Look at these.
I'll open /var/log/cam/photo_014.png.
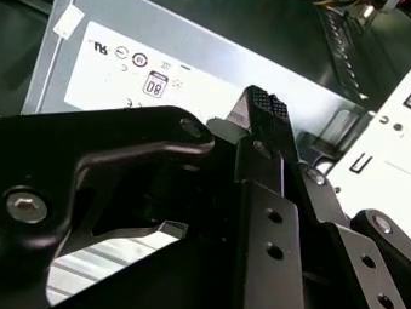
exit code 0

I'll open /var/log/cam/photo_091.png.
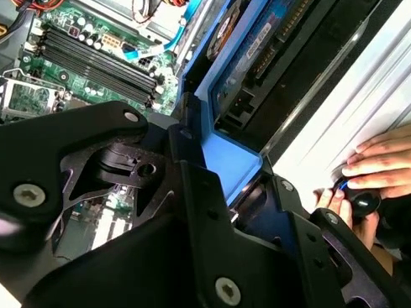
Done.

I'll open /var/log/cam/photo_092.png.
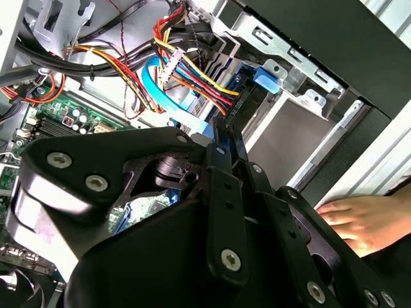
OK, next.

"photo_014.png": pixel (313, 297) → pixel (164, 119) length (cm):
5
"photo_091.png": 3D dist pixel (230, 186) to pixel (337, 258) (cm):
5
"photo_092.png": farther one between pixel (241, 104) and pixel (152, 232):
pixel (241, 104)
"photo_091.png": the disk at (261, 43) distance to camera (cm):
13
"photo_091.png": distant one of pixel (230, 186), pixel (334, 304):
pixel (230, 186)
